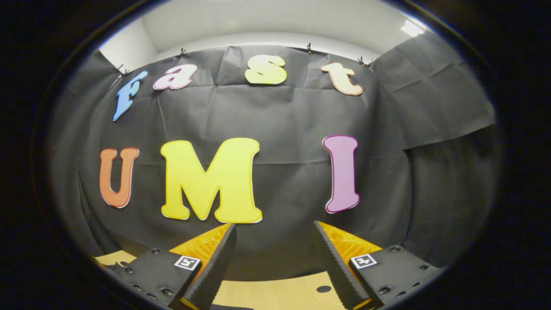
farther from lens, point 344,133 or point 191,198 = point 344,133
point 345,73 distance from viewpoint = 62 cm
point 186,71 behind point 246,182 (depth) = 8 cm
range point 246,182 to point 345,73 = 76 cm
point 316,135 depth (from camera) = 52 cm
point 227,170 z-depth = 44 cm
